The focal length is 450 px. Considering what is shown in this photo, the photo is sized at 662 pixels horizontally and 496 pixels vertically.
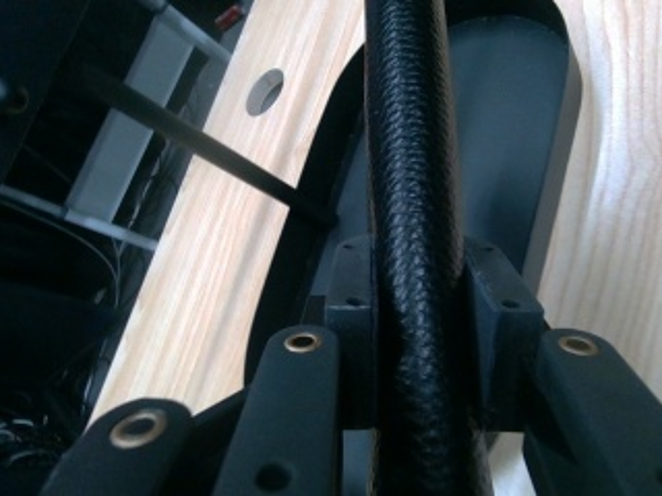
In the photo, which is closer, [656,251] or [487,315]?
[487,315]

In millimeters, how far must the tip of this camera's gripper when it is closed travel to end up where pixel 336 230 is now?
186

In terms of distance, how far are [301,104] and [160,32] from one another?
4.033 feet

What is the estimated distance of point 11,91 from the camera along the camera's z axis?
163 mm

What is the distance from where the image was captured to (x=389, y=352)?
0.086 meters

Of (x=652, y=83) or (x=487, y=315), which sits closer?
(x=487, y=315)

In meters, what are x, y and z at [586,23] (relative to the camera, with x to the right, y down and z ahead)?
(0.139, -0.123, 0.231)

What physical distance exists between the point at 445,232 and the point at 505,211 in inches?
5.77

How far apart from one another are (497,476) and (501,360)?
0.143 metres

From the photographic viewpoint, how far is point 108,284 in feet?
5.503

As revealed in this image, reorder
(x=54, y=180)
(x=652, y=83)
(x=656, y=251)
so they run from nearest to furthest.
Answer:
(x=656, y=251), (x=652, y=83), (x=54, y=180)

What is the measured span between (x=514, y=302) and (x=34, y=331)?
1.603 m

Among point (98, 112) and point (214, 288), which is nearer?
point (214, 288)

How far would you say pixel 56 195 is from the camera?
1.426 metres

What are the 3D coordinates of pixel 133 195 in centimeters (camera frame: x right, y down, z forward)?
(-61.3, -16.5, 145.1)

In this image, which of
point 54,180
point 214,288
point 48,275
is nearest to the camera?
point 214,288

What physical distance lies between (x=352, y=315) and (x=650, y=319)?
0.514ft

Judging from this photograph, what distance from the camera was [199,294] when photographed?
372mm

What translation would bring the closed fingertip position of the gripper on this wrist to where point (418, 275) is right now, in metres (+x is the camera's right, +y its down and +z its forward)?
(-0.002, -0.001, -0.021)

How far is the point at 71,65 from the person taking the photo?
182 millimetres

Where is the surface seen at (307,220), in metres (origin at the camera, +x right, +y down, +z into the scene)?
(-0.014, -0.018, 0.287)

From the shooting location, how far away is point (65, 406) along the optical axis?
154.9 cm

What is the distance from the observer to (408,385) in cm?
8.3

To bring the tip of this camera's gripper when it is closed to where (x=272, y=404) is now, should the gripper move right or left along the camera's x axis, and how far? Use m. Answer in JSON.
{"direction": "left", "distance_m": 0.028}

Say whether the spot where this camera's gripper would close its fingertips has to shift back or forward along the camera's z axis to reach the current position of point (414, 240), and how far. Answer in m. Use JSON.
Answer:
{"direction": "back", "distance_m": 0.018}

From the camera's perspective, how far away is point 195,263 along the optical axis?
39.2 cm

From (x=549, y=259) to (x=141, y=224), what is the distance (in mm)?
1476
